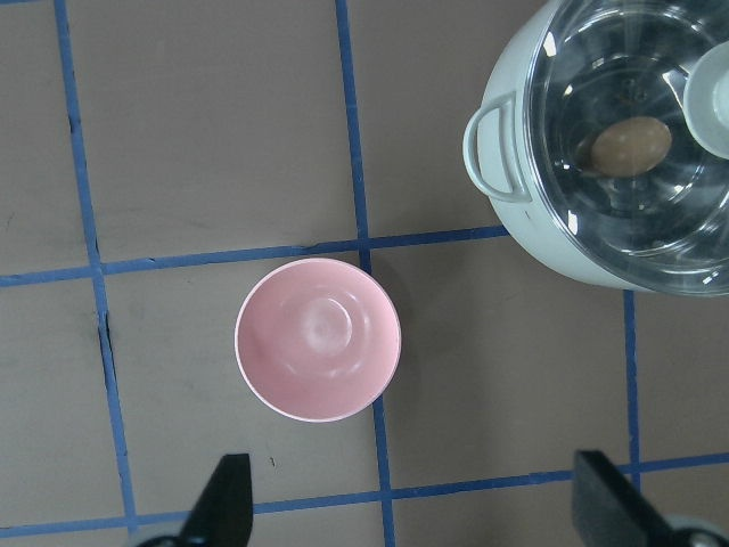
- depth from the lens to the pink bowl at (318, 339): 470 millimetres
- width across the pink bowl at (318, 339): 133 millimetres
